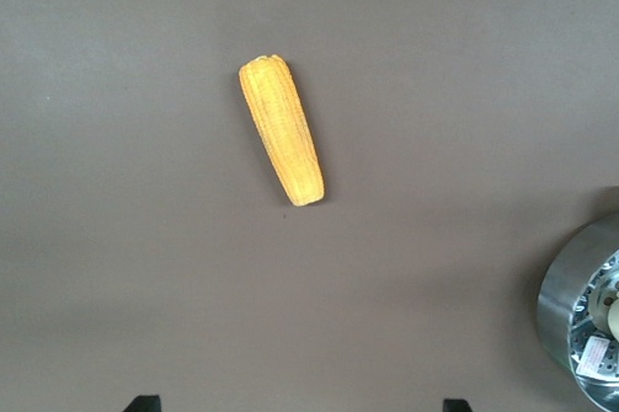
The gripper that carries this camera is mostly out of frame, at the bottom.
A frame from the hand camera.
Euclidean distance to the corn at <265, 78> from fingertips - 36.9 cm
